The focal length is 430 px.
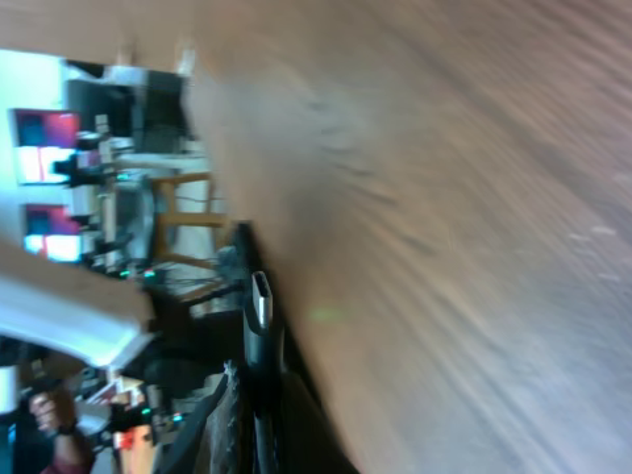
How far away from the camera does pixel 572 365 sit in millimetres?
205

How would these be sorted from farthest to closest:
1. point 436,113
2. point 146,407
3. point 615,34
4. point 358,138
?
point 146,407 > point 358,138 > point 436,113 > point 615,34

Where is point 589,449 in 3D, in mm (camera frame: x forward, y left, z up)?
(201, -120, -94)

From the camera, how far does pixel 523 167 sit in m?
0.221

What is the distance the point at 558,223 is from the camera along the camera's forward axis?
0.681 ft

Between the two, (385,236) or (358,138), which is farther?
(358,138)

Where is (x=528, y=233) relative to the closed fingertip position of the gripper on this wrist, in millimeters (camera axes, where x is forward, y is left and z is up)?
(126, -113, 36)

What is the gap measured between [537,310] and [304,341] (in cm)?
24.7

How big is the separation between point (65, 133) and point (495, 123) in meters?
2.727

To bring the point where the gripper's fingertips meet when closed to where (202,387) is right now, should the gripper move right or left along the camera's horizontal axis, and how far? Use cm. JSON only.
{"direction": "left", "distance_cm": 9.7}

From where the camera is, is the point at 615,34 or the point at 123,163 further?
the point at 123,163

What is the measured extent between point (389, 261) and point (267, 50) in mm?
295

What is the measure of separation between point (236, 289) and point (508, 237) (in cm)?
32.9

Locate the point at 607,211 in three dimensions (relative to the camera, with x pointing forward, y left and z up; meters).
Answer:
(0.190, -0.122, 0.011)

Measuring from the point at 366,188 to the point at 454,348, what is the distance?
0.429 ft

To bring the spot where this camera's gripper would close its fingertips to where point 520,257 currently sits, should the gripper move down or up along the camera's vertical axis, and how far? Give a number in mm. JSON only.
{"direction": "up", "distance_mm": 24}

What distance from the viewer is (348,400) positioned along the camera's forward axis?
0.362 m

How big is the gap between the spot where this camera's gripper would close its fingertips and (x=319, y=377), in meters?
0.322

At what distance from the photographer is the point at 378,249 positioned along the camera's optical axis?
12.65 inches

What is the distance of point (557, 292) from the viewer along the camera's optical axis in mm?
210

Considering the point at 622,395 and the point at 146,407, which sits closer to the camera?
the point at 622,395

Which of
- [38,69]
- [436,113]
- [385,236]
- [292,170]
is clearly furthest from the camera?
[38,69]

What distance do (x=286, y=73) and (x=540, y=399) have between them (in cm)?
35.7

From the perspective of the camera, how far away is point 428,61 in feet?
0.887

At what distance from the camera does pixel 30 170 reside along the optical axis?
2.342 meters

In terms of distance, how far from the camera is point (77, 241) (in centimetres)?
247.9

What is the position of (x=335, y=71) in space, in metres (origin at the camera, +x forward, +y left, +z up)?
(0.359, -0.015, 0.138)
